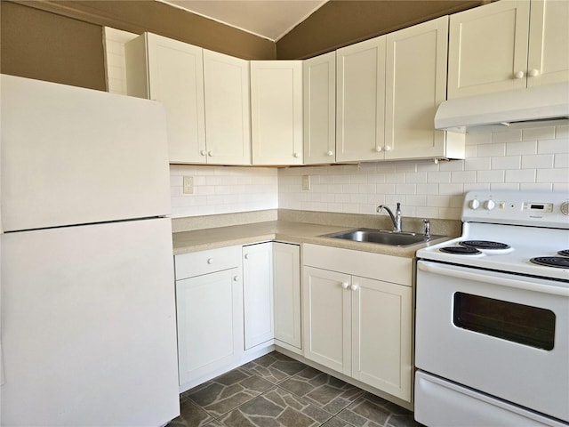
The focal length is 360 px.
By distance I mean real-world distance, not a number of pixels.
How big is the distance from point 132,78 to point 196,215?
1.02 metres

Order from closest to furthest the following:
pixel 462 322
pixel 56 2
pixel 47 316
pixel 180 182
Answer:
1. pixel 47 316
2. pixel 462 322
3. pixel 56 2
4. pixel 180 182

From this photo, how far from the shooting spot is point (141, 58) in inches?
85.4

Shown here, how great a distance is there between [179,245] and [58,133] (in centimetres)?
88

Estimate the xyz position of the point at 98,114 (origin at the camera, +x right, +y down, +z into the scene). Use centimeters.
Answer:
(-77, -41, 151)

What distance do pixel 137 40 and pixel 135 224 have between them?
1236mm

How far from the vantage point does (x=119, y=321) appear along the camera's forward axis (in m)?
1.61

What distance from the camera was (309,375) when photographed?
7.76ft

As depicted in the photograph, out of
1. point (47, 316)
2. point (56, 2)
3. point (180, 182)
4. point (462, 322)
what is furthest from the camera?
point (180, 182)

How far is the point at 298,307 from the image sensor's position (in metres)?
2.42

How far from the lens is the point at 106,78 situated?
7.37 feet

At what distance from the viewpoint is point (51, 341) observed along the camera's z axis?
1423mm

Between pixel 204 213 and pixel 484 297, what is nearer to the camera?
pixel 484 297

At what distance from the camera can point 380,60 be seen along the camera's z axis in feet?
7.23

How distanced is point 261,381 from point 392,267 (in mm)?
1132

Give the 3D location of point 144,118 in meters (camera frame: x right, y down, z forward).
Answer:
(-0.64, -0.43, 1.66)

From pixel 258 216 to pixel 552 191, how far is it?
2.05m

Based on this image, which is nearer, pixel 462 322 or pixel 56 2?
pixel 462 322

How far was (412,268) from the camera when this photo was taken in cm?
184

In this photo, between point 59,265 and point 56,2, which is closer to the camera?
point 59,265

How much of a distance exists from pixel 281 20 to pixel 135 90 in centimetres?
136

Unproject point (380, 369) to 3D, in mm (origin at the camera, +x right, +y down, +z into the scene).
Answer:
(533, 862, 2004)

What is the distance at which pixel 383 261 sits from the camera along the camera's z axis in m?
1.94
